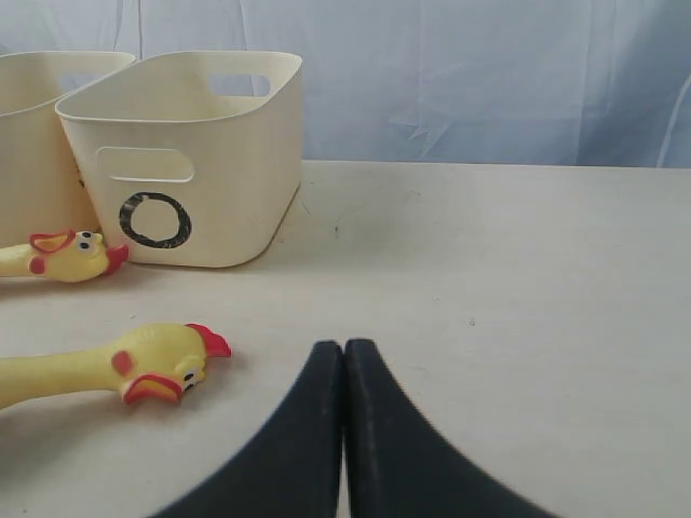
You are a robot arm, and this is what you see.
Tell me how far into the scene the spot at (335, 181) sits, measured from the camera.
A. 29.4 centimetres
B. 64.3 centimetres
B
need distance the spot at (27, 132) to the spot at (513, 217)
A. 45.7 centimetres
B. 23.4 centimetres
A
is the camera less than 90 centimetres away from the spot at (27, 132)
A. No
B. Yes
B
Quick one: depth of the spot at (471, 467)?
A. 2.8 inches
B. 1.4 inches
A
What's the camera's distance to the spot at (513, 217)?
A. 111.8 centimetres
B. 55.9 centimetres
B
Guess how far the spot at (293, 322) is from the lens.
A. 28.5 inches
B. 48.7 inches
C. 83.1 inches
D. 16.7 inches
D
